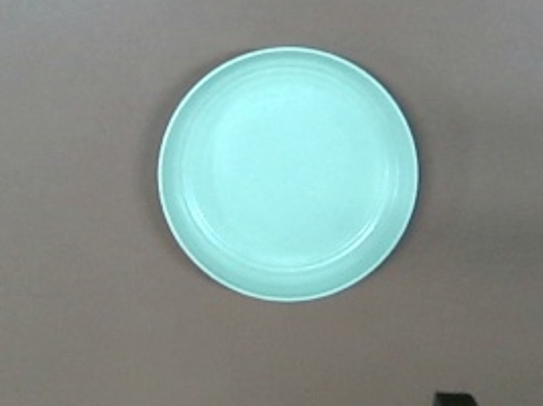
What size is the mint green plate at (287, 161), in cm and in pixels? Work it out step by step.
Actual size ≈ 19.9 cm
Edge pixels: (198, 84), (379, 265)
Size in pixels = √((379 − 198)² + (265 − 84)²) = 256 px
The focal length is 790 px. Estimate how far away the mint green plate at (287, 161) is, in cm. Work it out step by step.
Depth = focal length × actual size / size in pixels = 790 × 19.9 / 256 = 61.4 cm
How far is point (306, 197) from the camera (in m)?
0.630
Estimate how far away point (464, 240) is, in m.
0.638
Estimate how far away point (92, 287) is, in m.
0.648
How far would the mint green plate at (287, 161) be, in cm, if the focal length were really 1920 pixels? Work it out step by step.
Depth = focal length × actual size / size in pixels = 1920 × 19.9 / 256 = 149.2 cm
